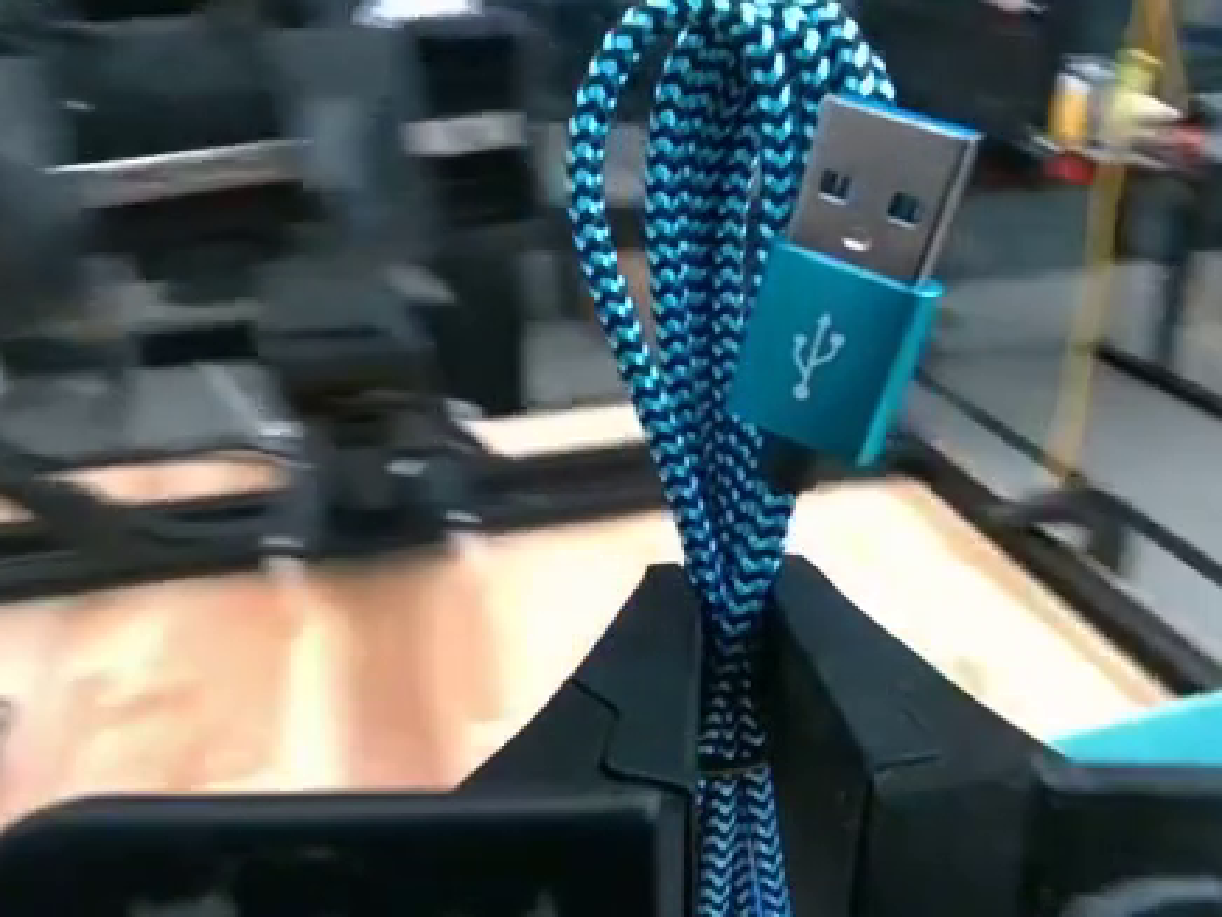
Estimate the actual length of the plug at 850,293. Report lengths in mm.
36 millimetres
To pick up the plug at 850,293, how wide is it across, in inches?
0.6 inches
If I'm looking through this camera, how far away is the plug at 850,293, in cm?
8.2 centimetres
